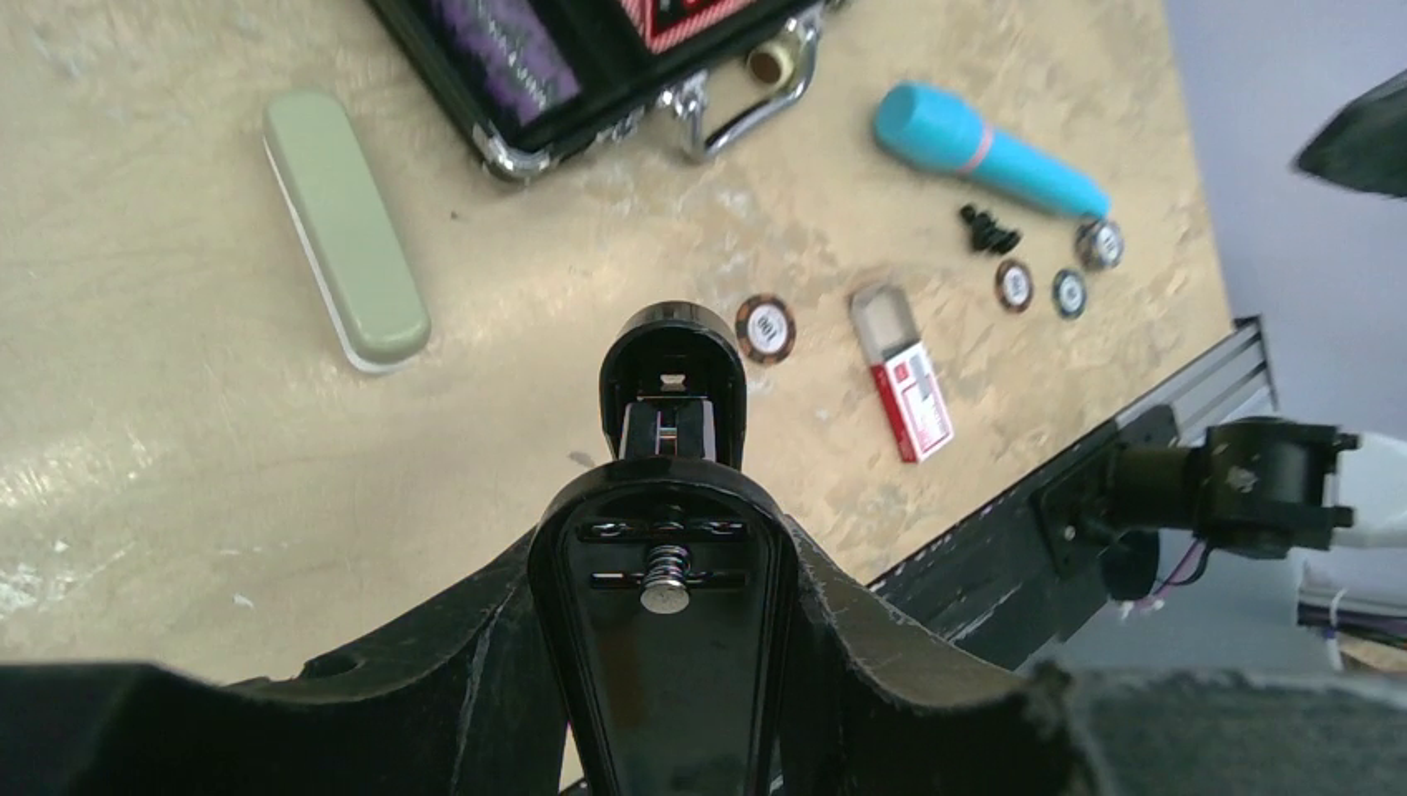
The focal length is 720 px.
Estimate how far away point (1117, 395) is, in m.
0.587
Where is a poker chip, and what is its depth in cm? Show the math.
Position in the image: (764, 327)
Edge pixels: (765, 294), (765, 364)
Apparent size = 364 - 294 = 70 px
Actual size: about 3.9 cm
Distance = focal length * actual size / apparent size = 720 * 3.9 / 70 = 40.1 cm
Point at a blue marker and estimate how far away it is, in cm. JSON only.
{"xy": [934, 133], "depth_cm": 42.8}
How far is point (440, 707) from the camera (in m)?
0.060
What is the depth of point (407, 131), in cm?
31.0
